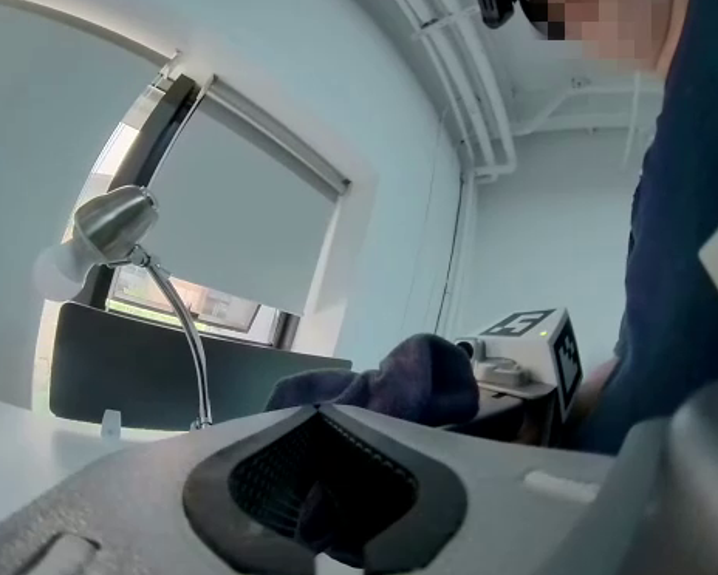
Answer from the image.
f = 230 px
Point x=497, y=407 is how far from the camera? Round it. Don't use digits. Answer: Twelve centimetres.
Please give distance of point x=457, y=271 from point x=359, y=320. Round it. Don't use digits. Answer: One hundred twelve centimetres.
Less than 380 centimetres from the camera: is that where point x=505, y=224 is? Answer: Yes.
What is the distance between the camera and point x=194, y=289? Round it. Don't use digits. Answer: Eighty-seven centimetres.
